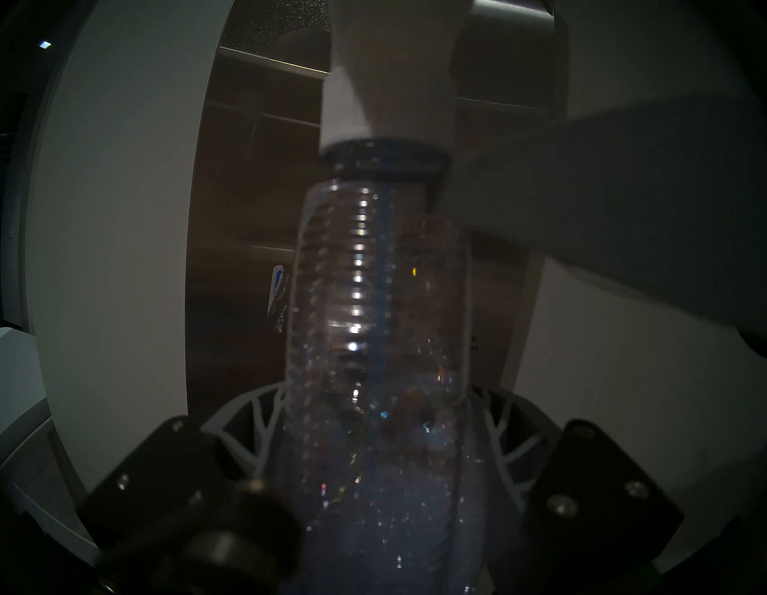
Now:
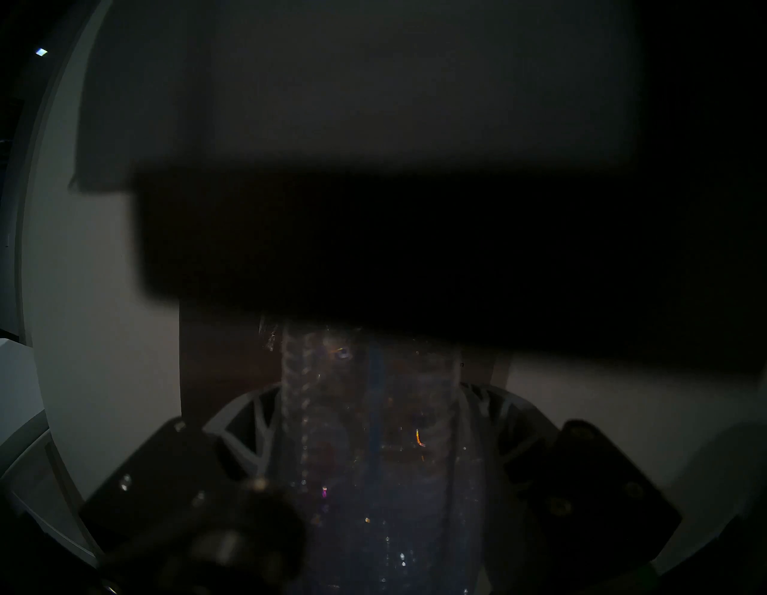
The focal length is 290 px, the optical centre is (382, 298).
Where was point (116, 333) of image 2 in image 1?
[121, 326]
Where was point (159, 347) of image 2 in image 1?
[164, 340]
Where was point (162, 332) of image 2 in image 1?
[168, 324]
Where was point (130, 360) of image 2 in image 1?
[134, 353]
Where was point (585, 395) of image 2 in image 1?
[597, 391]
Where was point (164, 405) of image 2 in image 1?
[169, 399]
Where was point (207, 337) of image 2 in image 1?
[213, 329]
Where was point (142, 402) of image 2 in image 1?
[147, 396]
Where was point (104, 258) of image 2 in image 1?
[108, 248]
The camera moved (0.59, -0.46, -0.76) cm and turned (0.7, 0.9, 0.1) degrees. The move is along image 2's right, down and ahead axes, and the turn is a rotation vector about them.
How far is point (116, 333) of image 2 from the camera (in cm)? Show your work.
Match in image 1: (121, 326)
Lens distortion: too large to triangulate
Depth by eye ≈ 24.7 cm
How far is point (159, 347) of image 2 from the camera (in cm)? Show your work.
Match in image 1: (164, 340)
Lens distortion: too large to triangulate
Depth by eye ≈ 25.2 cm
